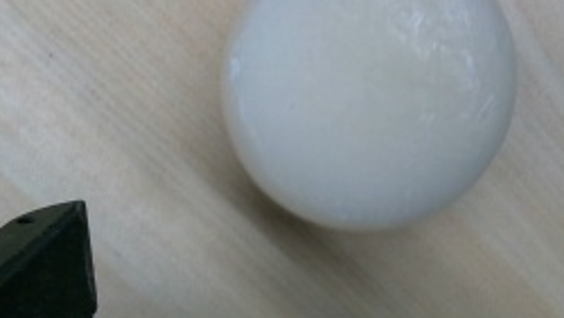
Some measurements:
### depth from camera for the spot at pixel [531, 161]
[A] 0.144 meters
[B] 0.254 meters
[A]

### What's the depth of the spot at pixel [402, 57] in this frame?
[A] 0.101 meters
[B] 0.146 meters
[A]

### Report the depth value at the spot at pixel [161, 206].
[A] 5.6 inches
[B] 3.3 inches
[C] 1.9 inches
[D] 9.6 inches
[A]

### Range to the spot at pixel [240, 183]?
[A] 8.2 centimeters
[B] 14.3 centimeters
[B]

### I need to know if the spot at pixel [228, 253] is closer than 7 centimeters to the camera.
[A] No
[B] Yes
[A]

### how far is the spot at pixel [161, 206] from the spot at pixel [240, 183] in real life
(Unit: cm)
2.4 centimeters.

